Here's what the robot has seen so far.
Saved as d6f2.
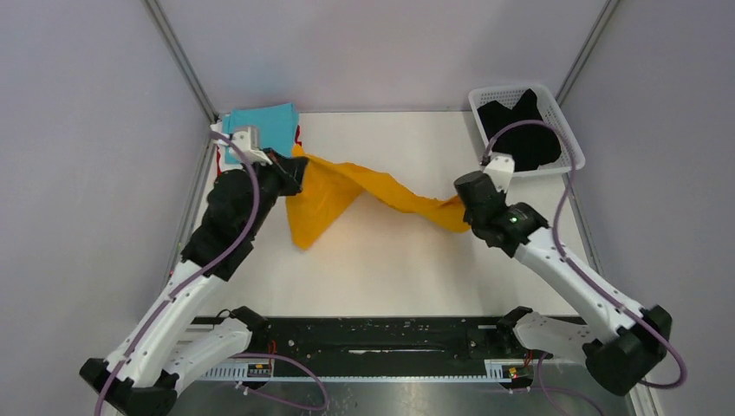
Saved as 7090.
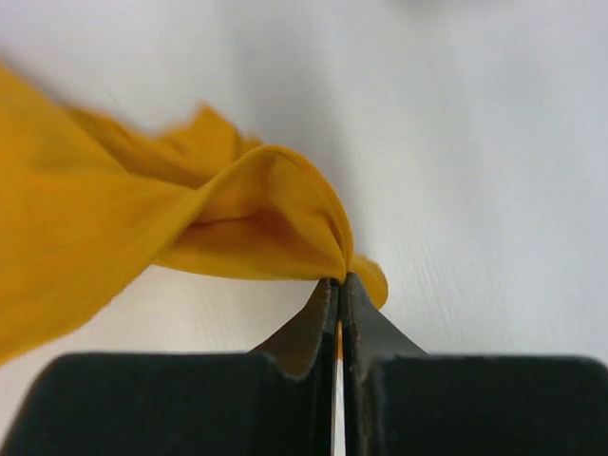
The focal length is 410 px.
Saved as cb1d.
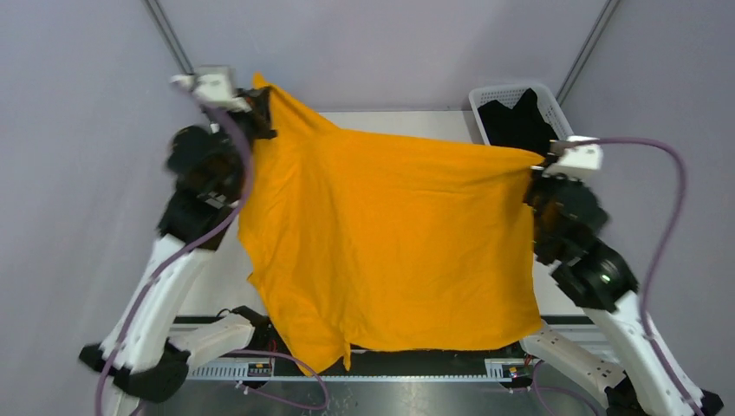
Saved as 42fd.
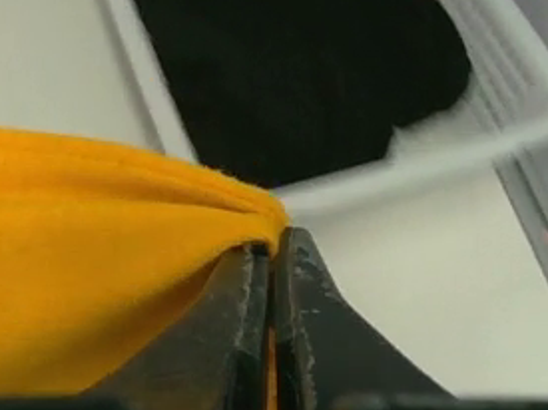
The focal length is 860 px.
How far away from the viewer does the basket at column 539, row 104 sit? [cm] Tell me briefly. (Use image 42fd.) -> Looks like 56.3 cm.
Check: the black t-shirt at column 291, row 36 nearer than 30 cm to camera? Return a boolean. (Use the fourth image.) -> false
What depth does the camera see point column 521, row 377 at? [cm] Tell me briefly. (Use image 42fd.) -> 55.6 cm or so.
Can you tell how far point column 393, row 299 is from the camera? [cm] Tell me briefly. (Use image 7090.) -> Approximately 32.1 cm.
